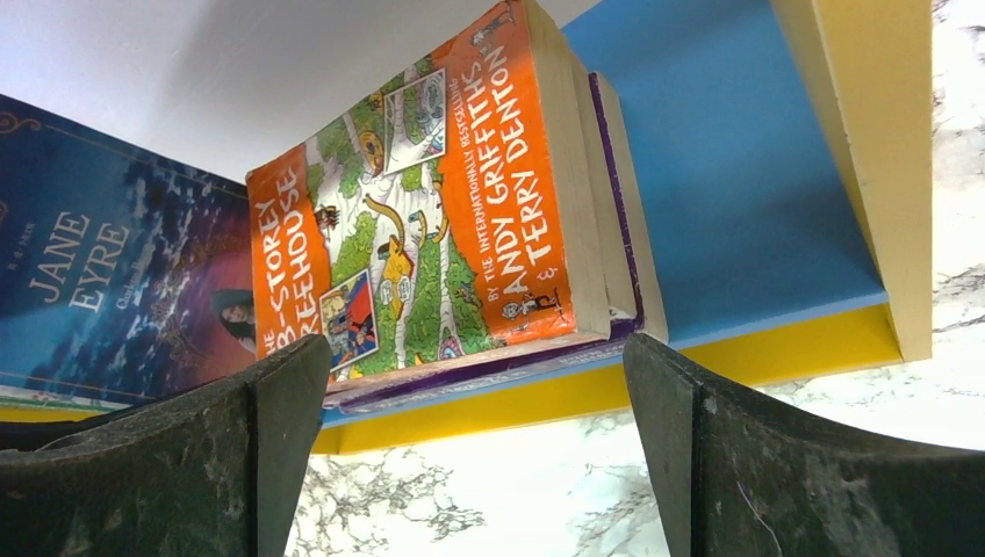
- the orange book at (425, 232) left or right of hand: Left
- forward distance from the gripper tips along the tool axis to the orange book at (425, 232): 6.4 centimetres
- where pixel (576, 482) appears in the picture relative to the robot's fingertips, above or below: Below
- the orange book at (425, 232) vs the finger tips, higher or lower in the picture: Higher
